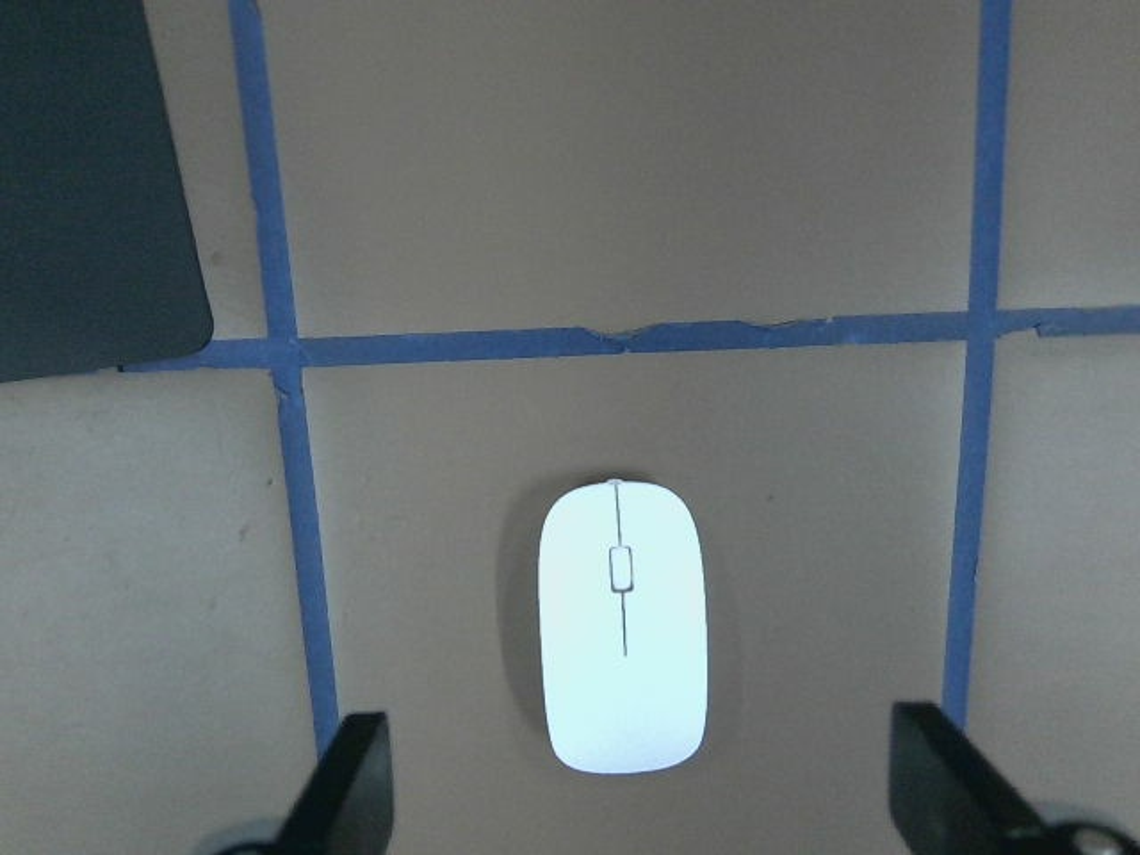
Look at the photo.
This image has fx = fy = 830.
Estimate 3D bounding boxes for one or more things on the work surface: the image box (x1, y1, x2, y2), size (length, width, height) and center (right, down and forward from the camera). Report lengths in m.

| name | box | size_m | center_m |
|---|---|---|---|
| white computer mouse | [538, 479, 707, 773] | [0.109, 0.056, 0.023] | [0.018, 0.072, 0.292] |

